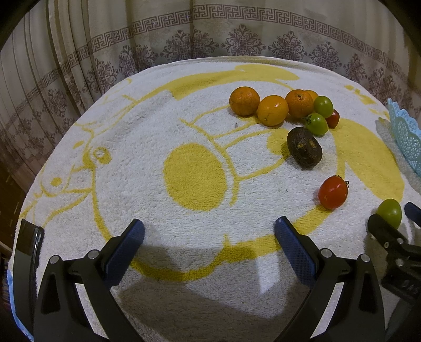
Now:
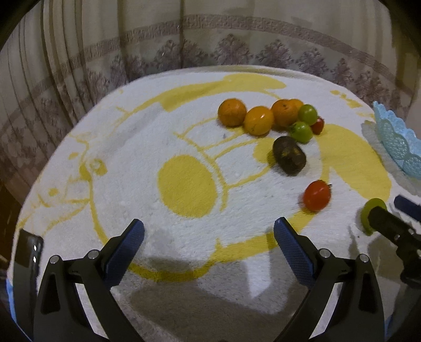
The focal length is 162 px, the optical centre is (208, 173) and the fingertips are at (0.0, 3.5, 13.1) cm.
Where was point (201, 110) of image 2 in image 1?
[212, 98]
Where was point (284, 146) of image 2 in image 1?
[300, 137]
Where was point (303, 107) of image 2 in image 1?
[319, 98]
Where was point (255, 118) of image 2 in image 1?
[269, 107]
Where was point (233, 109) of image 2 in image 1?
[245, 97]
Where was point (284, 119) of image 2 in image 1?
[299, 110]
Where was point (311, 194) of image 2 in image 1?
[328, 190]
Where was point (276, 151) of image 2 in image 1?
[291, 143]
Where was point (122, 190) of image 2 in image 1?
[125, 180]
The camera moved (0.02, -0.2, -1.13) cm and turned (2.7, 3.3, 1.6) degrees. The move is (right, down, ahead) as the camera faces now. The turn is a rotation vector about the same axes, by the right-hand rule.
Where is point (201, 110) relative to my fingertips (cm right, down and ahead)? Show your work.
Same point in image 1: (212, 98)
Lens distortion: small
Corrected for the turn = (212, 98) rotated by (-2.7, -3.3, -1.6) degrees = (201, 107)
Parallax in y = 107 - 110 = -3 px, too small to triangulate
Depth by eye ≈ 23.5 cm
Right of the camera ≈ -1.1 cm
Down from the camera ≈ -9.5 cm
From the fingertips = (right, down, depth) - fingertips = (-1.1, -9.5, 23.5) - (0.0, 3.5, 13.1) = (-1.1, -13.0, 10.4) cm
Would closing now pinch that exact spot? no
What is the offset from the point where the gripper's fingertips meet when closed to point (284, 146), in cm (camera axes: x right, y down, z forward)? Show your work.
Same point in image 1: (300, 137)
Lens distortion: too large to triangulate
Depth by eye ≈ 14.4 cm
Right of the camera ≈ 7.4 cm
Down from the camera ≈ -2.6 cm
From the fingertips = (right, down, depth) - fingertips = (7.4, -2.6, 14.4) - (0.0, 3.5, 13.1) = (7.4, -6.1, 1.3) cm
Would closing now pinch that exact spot? no
